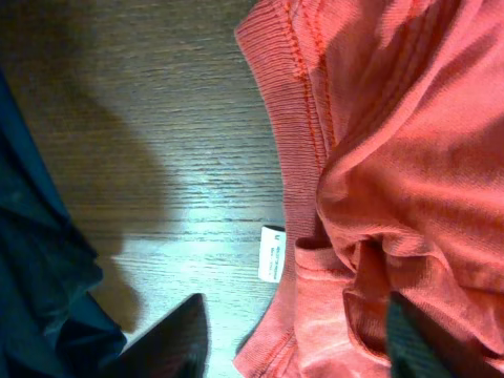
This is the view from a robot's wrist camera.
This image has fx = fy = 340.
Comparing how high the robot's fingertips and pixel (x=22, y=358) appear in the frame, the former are higher.
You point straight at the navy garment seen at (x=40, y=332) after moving 111 mm to the left and 47 mm down.
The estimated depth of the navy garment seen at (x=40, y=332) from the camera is 146 mm.
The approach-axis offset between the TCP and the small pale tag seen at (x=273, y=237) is 58 mm.
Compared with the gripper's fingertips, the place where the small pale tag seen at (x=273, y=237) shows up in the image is higher.
